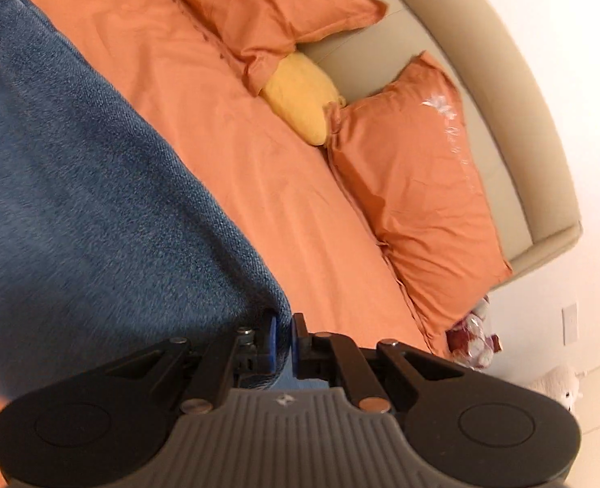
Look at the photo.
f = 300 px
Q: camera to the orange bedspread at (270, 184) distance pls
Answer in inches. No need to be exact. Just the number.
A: 18
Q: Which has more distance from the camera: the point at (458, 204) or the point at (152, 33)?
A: point at (458, 204)
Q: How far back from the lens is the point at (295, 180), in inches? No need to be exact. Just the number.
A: 20
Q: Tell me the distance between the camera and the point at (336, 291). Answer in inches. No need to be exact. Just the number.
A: 19
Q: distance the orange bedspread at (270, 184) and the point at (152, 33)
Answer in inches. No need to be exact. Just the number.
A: 14
